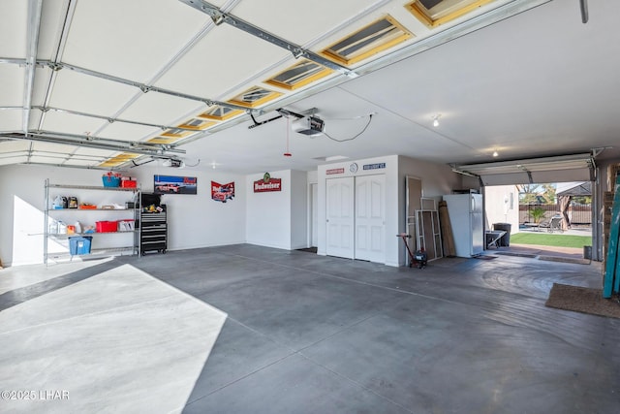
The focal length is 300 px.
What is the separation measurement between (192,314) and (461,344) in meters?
3.16

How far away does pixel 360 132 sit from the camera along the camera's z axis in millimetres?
4867

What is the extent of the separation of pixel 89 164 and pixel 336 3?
8435 millimetres

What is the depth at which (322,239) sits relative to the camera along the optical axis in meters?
8.59

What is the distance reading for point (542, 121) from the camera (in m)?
4.29

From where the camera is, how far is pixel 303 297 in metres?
4.57

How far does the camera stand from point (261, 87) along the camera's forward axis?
2877 mm

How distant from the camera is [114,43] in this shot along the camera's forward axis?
1.97m

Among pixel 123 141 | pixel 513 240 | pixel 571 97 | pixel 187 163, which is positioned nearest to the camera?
pixel 571 97

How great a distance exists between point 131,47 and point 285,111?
1.77 m

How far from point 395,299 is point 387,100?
284 centimetres

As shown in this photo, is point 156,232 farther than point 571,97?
Yes

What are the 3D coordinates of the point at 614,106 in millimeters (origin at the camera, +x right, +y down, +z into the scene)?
(3729, -1233, 3629)

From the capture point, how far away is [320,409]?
2031 mm

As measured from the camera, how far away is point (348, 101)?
11.2 feet

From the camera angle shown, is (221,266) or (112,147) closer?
(112,147)

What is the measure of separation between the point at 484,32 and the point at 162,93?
9.02 ft

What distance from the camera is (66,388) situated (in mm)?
2287

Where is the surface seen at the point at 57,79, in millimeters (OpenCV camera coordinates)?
(-2139, -1076, 2514)

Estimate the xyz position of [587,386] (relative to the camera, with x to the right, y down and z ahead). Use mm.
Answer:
(2150, 1388, 2297)

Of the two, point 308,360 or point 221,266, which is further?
point 221,266

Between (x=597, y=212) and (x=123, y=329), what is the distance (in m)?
10.6

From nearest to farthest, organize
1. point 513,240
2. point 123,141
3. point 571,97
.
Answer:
point 571,97
point 123,141
point 513,240
